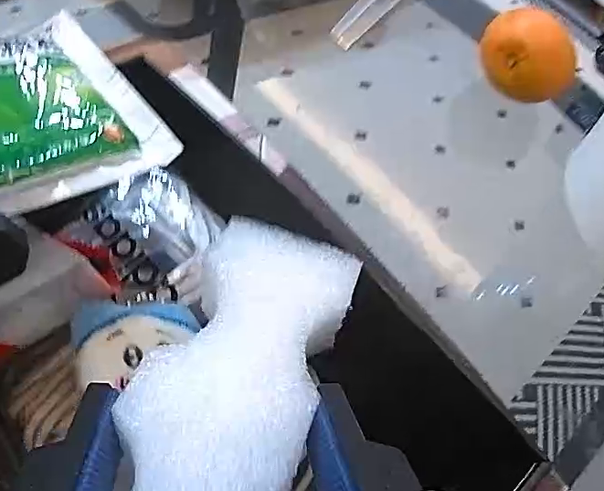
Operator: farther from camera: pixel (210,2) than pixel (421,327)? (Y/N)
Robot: Y.
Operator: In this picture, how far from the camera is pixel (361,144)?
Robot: It's roughly 0.286 m from the lens.
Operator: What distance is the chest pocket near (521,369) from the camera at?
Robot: This photo doesn't show any chest pocket.
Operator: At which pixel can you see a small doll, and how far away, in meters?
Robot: (139,335), 0.136 m
